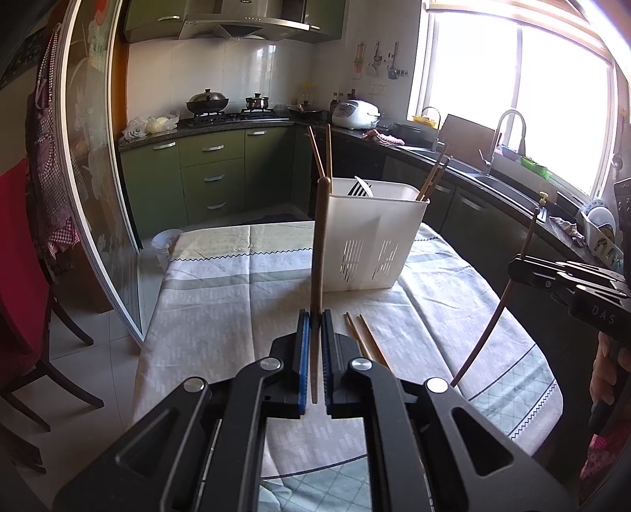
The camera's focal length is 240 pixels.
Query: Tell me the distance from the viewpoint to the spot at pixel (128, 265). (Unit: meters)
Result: approximately 1.041 meters
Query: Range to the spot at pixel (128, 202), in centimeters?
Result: approximately 125.8 centimeters
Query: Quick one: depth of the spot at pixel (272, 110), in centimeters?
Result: approximately 174.4 centimeters
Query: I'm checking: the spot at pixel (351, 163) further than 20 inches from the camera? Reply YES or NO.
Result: YES
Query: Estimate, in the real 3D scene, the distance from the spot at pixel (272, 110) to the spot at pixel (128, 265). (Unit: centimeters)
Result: approximately 160.2 centimeters
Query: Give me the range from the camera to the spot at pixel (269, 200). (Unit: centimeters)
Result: approximately 191.6 centimeters
